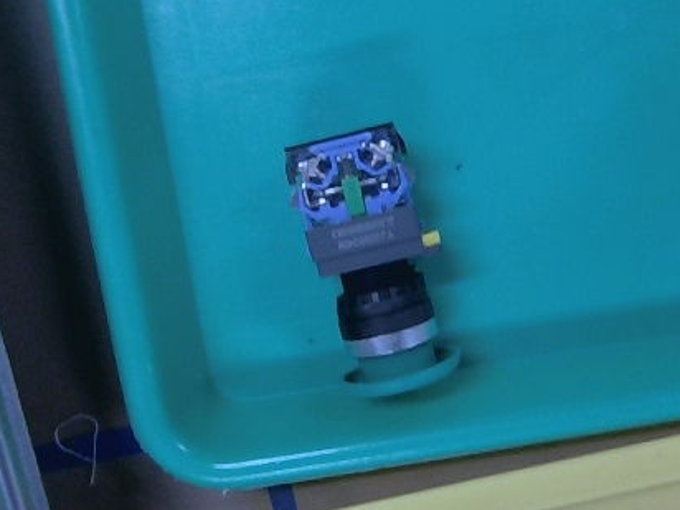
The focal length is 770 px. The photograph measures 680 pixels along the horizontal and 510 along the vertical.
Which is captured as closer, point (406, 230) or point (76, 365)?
point (406, 230)

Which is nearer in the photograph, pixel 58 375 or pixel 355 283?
pixel 355 283

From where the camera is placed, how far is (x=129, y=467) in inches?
10.37

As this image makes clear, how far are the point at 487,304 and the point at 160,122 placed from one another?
0.12 metres

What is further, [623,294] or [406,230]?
[623,294]

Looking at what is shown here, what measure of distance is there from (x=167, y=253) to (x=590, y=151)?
0.14m

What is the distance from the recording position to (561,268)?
9.81 inches

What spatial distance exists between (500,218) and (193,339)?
107 millimetres

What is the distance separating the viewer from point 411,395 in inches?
9.77

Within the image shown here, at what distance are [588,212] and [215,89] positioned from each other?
12.6cm

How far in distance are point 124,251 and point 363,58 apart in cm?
9.5

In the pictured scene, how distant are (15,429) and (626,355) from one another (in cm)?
18.5

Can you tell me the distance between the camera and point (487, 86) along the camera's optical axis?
0.24 meters

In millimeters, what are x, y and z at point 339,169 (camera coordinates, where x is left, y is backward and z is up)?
(0, -221, 25)

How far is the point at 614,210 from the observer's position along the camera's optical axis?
246mm

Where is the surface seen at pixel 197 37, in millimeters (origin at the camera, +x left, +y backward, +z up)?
(44, -244, 68)

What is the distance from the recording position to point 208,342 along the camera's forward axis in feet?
0.84

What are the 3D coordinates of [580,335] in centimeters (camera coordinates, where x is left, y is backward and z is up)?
(-8.0, -25.0, -2.7)

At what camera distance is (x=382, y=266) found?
224 mm

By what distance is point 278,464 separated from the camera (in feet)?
0.78

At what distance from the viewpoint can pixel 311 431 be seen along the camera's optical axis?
243mm
